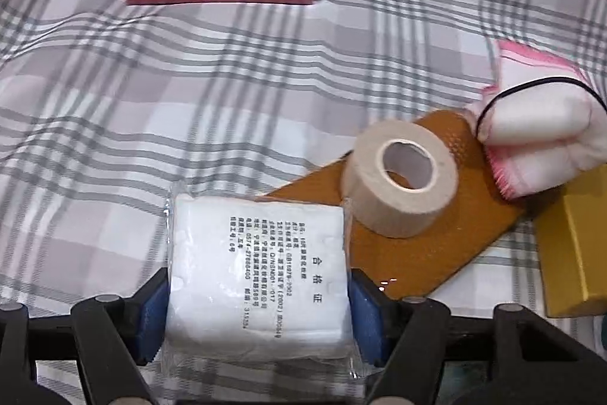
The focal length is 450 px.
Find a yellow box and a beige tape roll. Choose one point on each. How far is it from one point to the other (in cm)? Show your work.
Yellow box: at (597, 239), depth ≈ 18.6 cm
Beige tape roll: at (399, 148), depth ≈ 19.4 cm
Difference across the image ≈ 12.6 cm
Depth difference = 19.4 − 18.6 = 0.8 cm
Distance = √(difference across the image² + depth difference²) = √(12.6² + 0.8²) = 12.6 cm
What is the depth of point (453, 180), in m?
0.184
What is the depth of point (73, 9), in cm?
28.8
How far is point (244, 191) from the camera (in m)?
0.222
